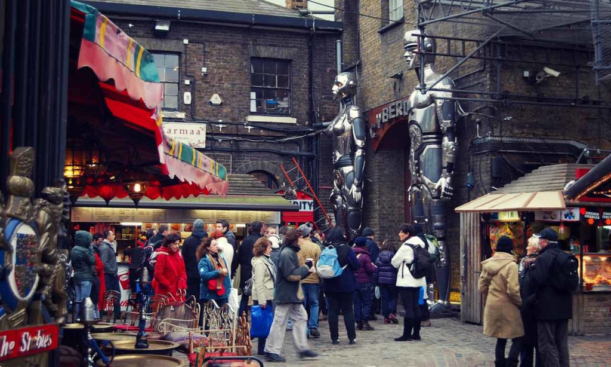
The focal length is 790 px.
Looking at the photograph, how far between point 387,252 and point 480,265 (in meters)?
1.87

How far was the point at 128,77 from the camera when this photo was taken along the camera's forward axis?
478 cm

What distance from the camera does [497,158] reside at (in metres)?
15.6

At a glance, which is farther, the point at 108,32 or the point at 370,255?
the point at 370,255

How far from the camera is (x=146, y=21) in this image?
2191cm

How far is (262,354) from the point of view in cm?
1155

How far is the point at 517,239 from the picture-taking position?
1450 centimetres

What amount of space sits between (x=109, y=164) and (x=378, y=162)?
12.6 meters

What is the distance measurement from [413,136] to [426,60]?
1.67 m

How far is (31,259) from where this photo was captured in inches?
151

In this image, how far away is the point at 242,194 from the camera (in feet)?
68.2

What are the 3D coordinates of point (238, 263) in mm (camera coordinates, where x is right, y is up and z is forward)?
(-1198, -1445, 14188)

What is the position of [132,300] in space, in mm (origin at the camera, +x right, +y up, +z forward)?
(-1936, -1314, 8836)

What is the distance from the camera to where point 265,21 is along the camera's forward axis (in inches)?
886

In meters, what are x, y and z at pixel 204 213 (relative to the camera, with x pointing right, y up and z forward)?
(-2.62, -0.78, 20.52)

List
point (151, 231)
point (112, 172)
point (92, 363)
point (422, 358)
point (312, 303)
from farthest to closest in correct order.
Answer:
1. point (151, 231)
2. point (312, 303)
3. point (422, 358)
4. point (112, 172)
5. point (92, 363)

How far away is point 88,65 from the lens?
432 centimetres

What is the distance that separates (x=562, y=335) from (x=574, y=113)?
28.1ft

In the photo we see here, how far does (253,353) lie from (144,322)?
17.2 feet

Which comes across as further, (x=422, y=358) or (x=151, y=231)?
(x=151, y=231)

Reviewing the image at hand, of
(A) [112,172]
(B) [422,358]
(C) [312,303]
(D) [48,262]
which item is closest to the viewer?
(D) [48,262]

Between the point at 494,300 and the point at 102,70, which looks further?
the point at 494,300

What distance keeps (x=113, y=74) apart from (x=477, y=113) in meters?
12.4
